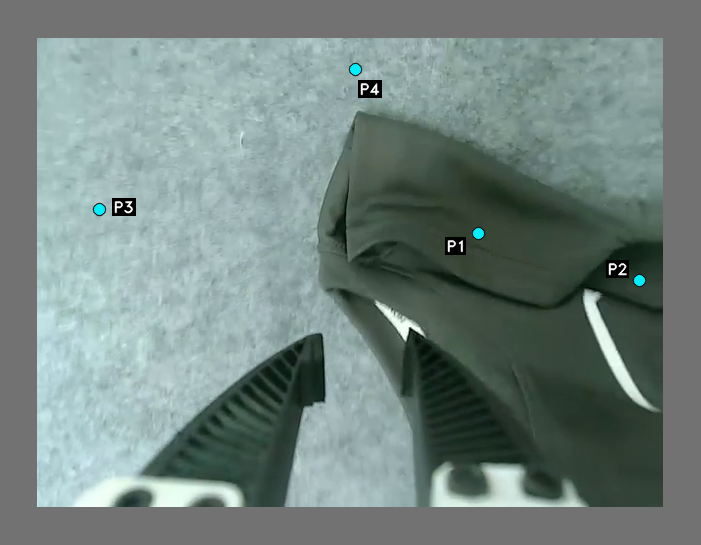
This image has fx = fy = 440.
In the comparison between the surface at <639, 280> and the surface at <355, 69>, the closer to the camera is the surface at <639, 280>.
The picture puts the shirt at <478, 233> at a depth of 211 mm.
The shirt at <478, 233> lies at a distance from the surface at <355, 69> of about 109 mm.
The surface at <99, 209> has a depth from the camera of 249 mm.
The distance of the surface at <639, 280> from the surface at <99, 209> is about 279 mm.
